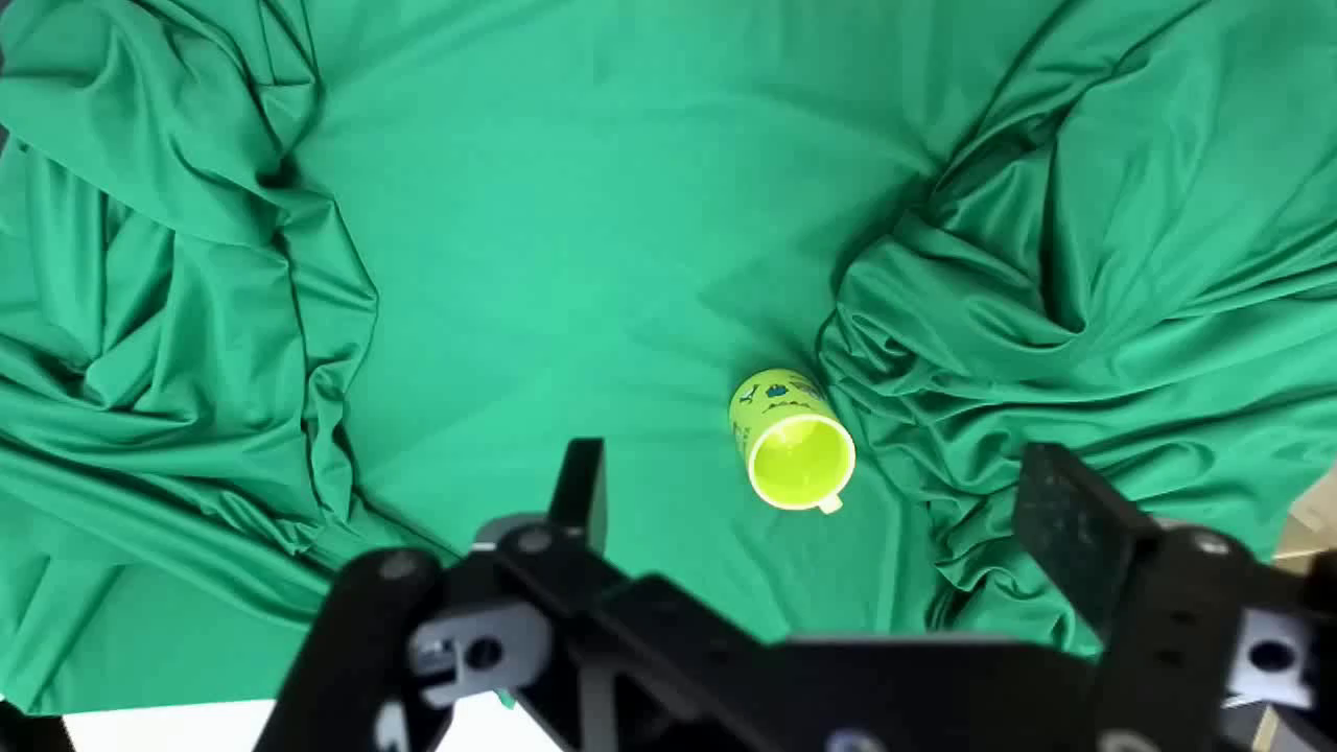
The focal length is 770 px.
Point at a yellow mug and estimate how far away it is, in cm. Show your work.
Location: (796, 445)
Opposite edges: (770, 369), (817, 507)
Size in the image = sqrt((817 - 770)^2 + (507 - 369)^2) = 146 px
Physical size: about 12.1 cm
Distance from the camera = focal length * physical size / size in the image = 770 * 12.1 / 146 = 63.8 cm
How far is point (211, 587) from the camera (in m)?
0.66
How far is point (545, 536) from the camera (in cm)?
11.5
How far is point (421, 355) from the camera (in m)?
0.63
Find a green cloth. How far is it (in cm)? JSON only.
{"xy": [420, 236], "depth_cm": 59.3}
